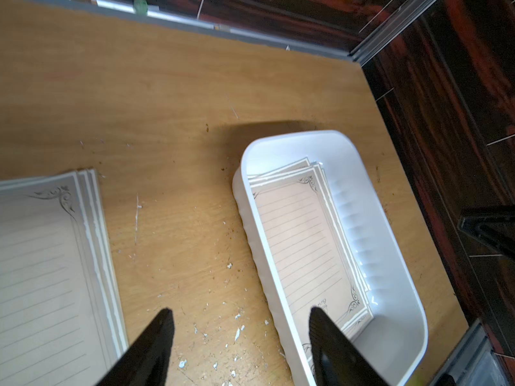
**Question:** What's the distance from my viewpoint to the white storage box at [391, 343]? (Unit: millimeters)
**Answer:** Close to 340 mm.

**Question:** What's the distance from my viewpoint to the stationery paper at [22, 320]? (Unit: millimeters)
**Answer:** Close to 200 mm.

**Question:** Should the hand be moved left or right to match up with the stationery paper at [22, 320]?
**Answer:** For the stationery paper at [22, 320], it's left.

**Question:** Is the white storage box left or right of the gripper, and by how much? (Unit: millimeters)
**Answer:** 243 mm to the right.

